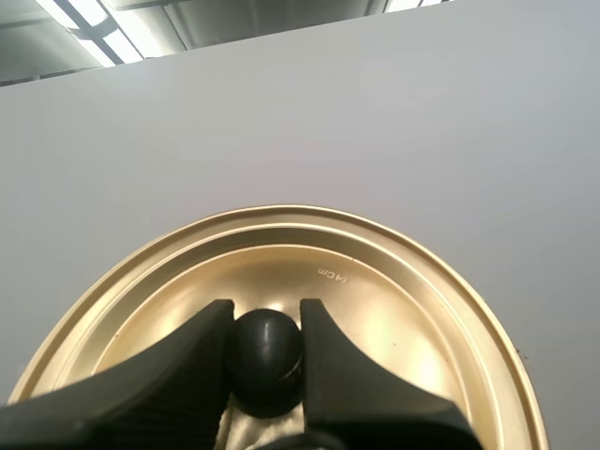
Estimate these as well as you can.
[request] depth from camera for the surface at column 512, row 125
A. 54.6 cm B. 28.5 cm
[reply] B
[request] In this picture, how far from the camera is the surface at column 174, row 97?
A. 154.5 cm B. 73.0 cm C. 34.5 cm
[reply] C
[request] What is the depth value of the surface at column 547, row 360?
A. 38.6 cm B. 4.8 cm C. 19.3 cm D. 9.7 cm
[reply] C
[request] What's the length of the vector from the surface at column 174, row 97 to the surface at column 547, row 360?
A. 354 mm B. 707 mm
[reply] A
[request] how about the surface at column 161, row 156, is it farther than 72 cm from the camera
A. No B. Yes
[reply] A
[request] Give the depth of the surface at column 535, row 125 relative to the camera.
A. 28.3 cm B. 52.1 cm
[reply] A
